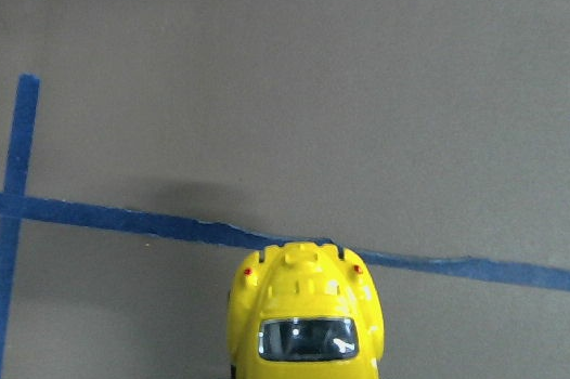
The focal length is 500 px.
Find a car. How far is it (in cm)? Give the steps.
Location: (306, 321)
Opposite edges: (228, 320), (383, 320)
Size in pixels = 383 - 228 = 155 px
Actual size ≈ 4.8 cm
Depth = focal length × actual size / size in pixels = 500 × 4.8 / 155 = 15.5 cm
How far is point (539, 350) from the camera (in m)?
0.22
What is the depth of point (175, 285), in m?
0.22
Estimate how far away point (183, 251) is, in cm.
22.1
